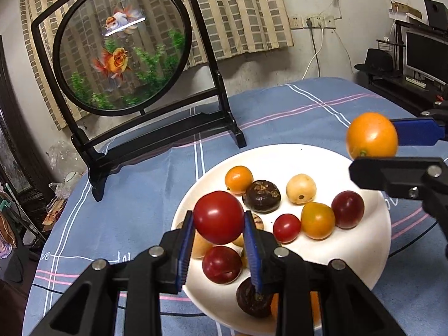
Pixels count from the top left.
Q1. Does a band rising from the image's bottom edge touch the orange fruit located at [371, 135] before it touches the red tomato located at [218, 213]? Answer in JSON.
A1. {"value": "no"}

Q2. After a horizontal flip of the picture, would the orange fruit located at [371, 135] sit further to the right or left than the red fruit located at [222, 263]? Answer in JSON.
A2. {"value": "left"}

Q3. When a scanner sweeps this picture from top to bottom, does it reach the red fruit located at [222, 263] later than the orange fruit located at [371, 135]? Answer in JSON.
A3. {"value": "yes"}

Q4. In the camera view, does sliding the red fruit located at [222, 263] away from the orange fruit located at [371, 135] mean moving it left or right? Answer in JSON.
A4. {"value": "left"}

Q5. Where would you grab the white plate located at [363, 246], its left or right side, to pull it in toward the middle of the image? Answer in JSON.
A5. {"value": "left"}

